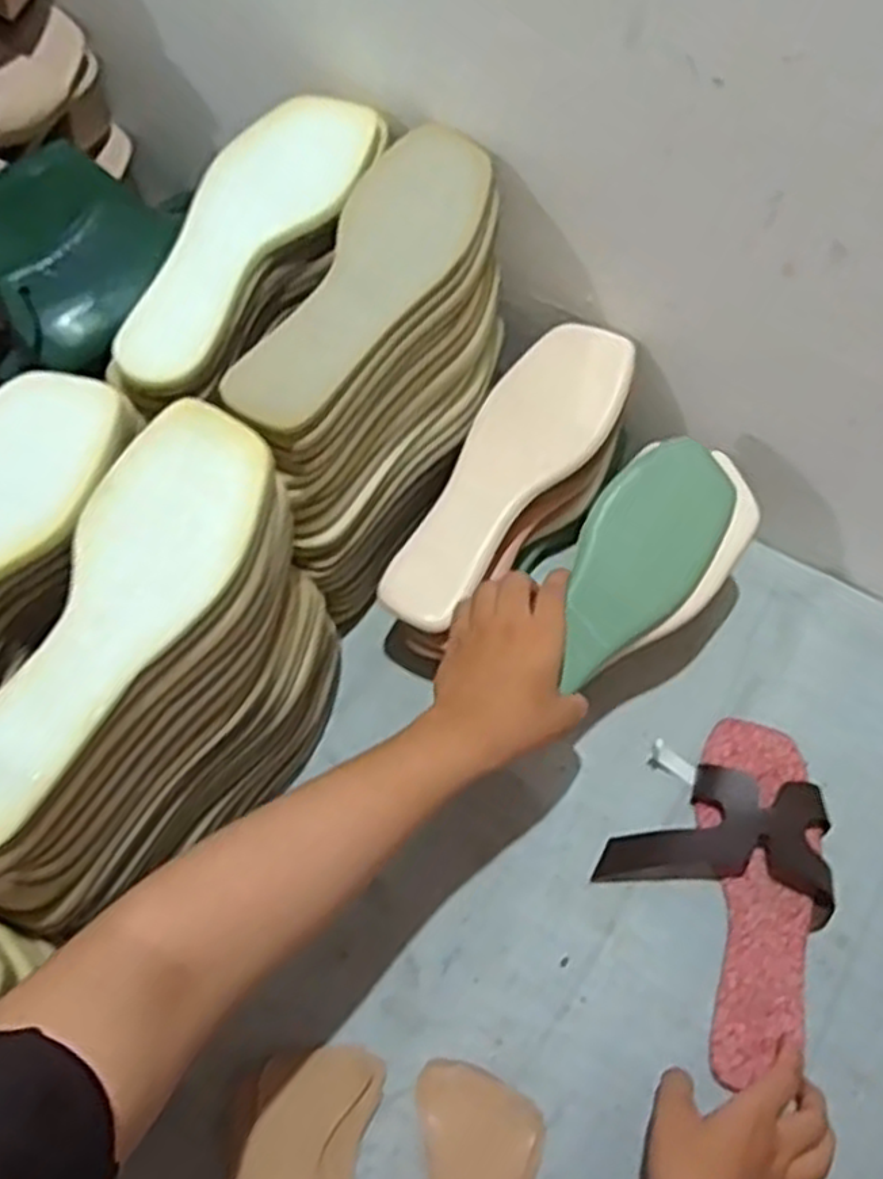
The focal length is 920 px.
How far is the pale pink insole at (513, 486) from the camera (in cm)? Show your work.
Opposite edges: (611, 330), (421, 656)
Real size ≈ 26.2 cm
Apparent size = √((611 - 421)² + (656 - 330)²) = 377 px
Distance = focal length × real size / apparent size = 920 × 26.2 / 377 = 63.9 cm
